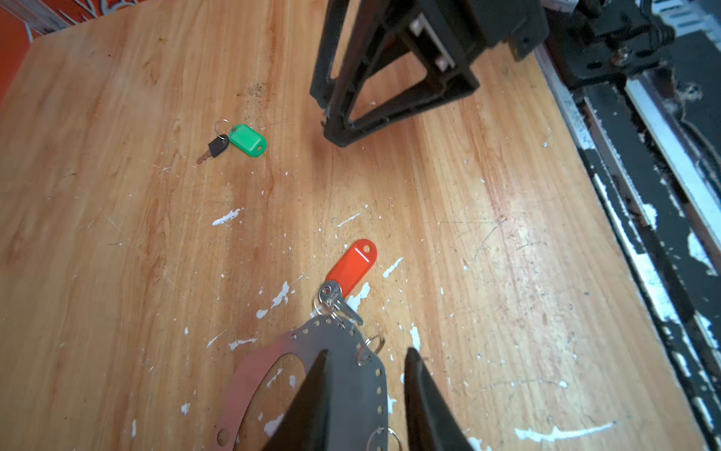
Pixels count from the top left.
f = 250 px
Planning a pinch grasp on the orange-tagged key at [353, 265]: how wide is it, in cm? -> Approximately 2 centimeters.
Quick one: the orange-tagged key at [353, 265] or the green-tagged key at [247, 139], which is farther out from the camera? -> That's the green-tagged key.
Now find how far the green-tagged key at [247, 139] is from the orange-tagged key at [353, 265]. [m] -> Around 0.17 meters, point to point.
